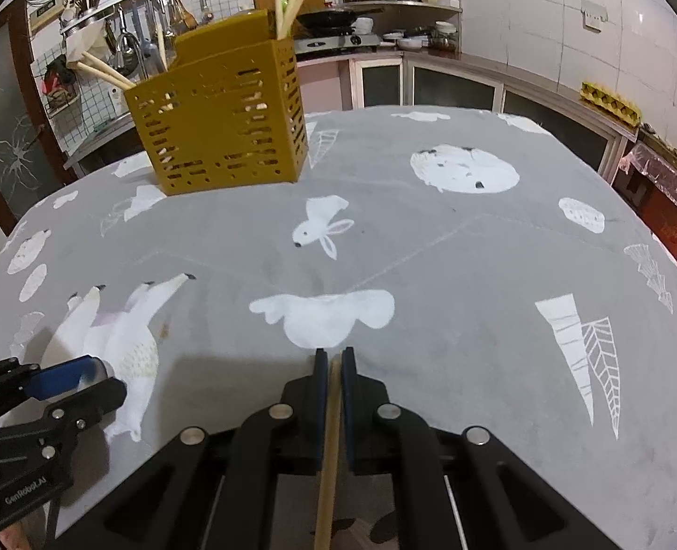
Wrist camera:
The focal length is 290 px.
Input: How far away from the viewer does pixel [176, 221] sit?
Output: I'd estimate 22.7 centimeters.
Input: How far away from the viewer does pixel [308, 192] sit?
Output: I'd estimate 23.1 centimeters.
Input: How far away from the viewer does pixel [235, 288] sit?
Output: I'd estimate 17.1 centimeters.
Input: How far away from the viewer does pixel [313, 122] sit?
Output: I'd estimate 32.9 centimeters.
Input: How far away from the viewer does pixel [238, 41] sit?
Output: I'd estimate 20.2 centimeters.
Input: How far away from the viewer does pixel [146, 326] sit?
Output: I'd estimate 15.4 centimeters.
